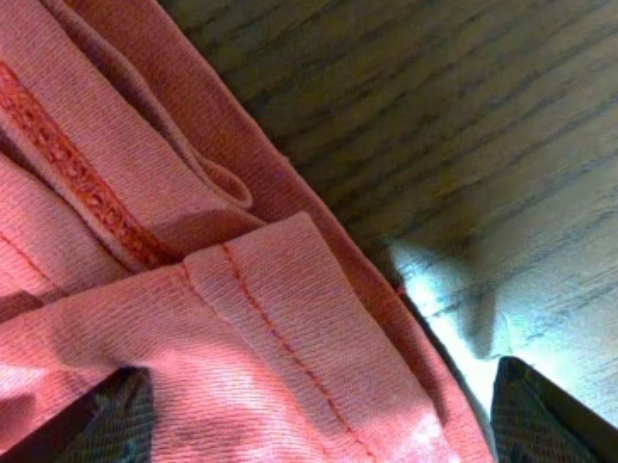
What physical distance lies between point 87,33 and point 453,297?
74mm

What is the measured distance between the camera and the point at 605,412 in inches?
4.28

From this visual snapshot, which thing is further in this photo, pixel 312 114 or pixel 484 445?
pixel 484 445

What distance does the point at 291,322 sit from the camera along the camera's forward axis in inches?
3.47

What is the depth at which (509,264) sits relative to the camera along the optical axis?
0.096 meters

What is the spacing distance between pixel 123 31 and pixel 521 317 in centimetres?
8.2

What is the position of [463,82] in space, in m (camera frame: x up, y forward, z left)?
(0.023, 0.083, -0.024)

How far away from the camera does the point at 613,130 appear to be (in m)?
0.085

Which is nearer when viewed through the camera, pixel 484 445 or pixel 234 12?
pixel 234 12

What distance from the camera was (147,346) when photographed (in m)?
0.091

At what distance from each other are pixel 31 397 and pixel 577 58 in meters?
0.106

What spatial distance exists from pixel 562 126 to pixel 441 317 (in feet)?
0.128

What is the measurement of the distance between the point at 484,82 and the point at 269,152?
35 mm

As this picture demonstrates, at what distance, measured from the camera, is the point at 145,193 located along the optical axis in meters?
0.086

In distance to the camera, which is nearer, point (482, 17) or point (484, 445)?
point (482, 17)

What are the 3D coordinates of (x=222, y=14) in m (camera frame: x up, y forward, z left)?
(0.032, 0.080, 0.013)

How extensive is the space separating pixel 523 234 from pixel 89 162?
71mm

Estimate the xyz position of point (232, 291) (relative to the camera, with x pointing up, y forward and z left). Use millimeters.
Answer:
(-9, 86, 12)

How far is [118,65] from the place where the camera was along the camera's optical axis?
81 millimetres

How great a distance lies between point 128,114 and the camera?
0.269 ft

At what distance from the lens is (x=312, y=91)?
8.5 cm
